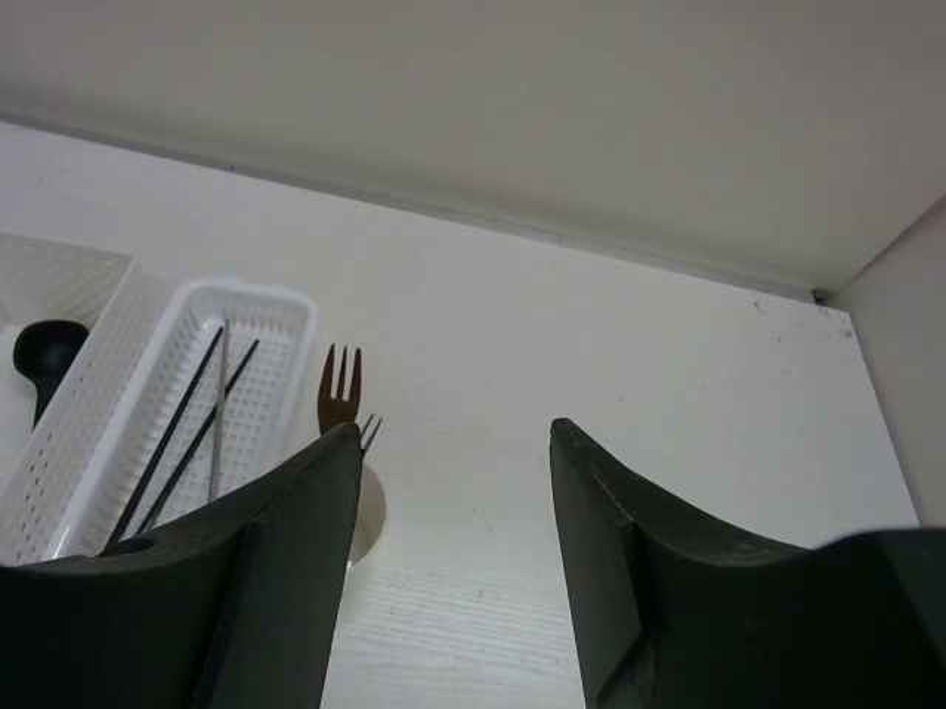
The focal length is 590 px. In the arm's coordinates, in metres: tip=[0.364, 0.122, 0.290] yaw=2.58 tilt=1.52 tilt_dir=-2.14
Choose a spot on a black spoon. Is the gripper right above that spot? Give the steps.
Black spoon: at (48, 346)
Going straight down, the gripper lands at: (390, 647)
Error right in the image: about -0.249 m
Error up in the image: about 0.173 m
Image right, in the arm's axes = (cos(yaw), sin(yaw)) = (cos(2.58), sin(2.58)) = (-0.846, 0.533)
Image up, in the arm's axes = (-sin(yaw), cos(yaw)) = (-0.533, -0.846)
Move = error right * image right + error up * image up = -0.249 * (-0.846, 0.533) + 0.173 * (-0.533, -0.846) = (0.118, -0.279) m
Target = tip + move = (0.364, 0.122) + (0.118, -0.279) = (0.482, -0.157) m
Length of the move = sqrt(0.118^2 + (-0.279)^2) = 0.303 m
Lined up (within 0.02 m)? 0.303 >= 0.02, so no
